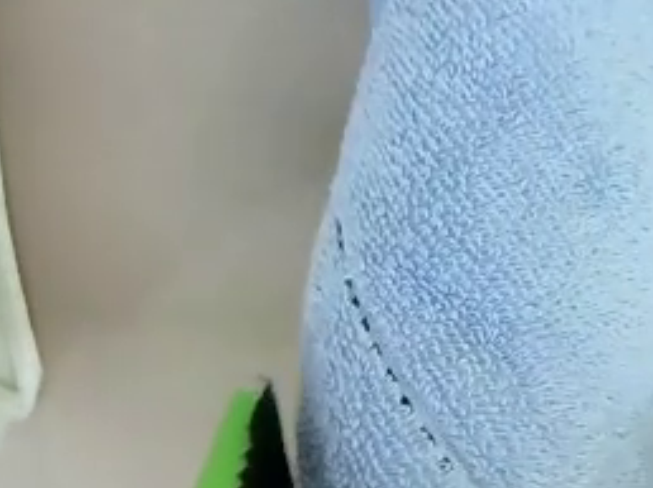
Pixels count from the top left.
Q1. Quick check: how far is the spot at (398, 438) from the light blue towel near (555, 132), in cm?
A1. 4.6 cm.

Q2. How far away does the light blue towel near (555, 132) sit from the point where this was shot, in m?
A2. 0.121 m.

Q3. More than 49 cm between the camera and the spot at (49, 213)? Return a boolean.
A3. False

